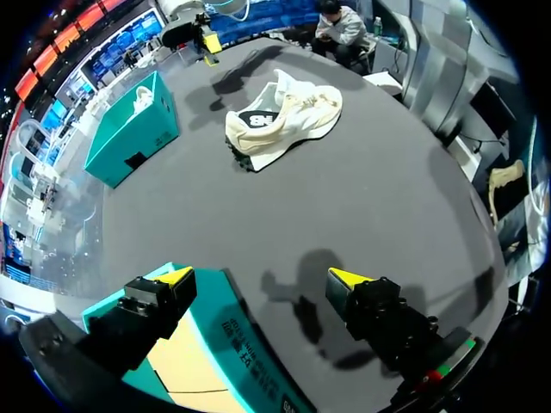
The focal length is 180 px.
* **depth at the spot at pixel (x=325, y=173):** 329 mm.
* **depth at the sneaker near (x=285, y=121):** 290 mm.
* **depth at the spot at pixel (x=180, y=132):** 459 mm.
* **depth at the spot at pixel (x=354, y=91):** 409 mm.
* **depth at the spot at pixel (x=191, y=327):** 136 mm.
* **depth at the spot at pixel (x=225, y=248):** 308 mm.
